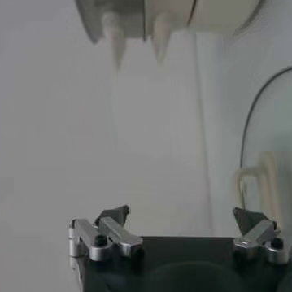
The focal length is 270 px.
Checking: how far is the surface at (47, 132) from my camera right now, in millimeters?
657
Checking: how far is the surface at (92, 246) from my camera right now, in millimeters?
150
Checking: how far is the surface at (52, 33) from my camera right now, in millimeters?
670
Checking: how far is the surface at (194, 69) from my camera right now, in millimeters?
652
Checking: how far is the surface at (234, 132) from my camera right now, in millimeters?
447
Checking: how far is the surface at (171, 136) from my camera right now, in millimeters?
647
